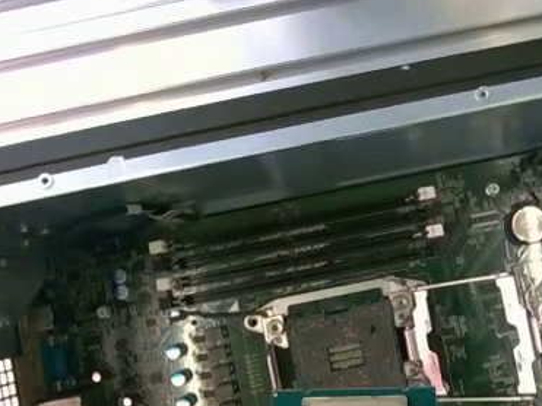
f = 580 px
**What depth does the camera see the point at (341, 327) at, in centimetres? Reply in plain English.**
About 31.3cm.

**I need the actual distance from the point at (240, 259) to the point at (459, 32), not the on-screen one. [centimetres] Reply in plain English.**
Roughly 19.0cm in a straight line.

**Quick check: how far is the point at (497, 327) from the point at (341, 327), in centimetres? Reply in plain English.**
I'd say 8.6cm.

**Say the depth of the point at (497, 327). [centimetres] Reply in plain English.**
It's about 30.6cm away.

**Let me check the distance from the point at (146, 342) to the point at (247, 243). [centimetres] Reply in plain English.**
That's roughly 7.9cm.

